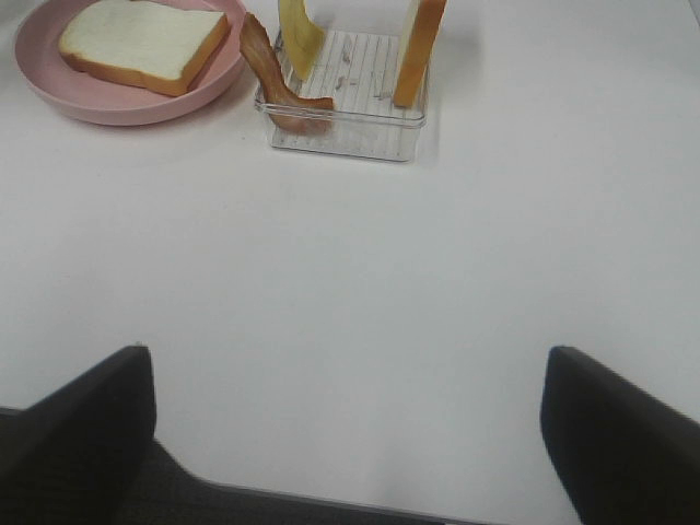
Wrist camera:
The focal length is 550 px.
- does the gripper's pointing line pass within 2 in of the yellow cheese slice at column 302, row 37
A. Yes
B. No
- B
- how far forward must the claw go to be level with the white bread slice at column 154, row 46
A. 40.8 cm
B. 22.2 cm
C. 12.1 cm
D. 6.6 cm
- A
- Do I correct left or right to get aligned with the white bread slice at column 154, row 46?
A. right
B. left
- B
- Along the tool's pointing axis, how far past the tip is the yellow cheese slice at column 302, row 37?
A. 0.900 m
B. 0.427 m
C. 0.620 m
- B
